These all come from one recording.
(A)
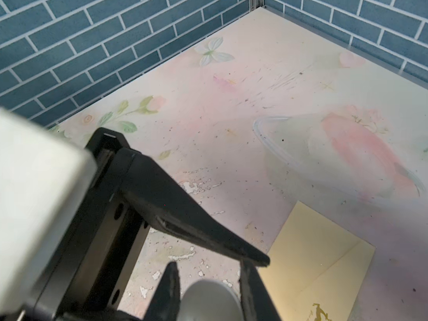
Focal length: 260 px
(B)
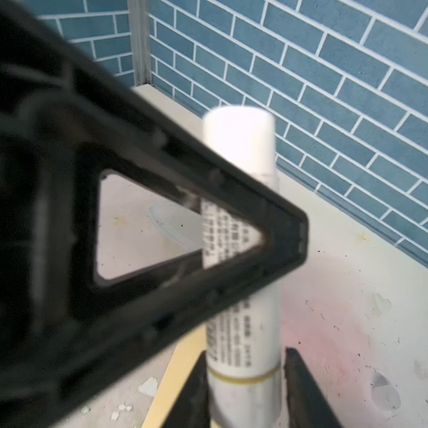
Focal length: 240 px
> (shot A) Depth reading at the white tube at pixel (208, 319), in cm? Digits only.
8.1
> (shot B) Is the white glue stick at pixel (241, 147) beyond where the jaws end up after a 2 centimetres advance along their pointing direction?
no
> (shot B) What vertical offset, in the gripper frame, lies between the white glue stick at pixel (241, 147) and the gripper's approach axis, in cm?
up: 7.5
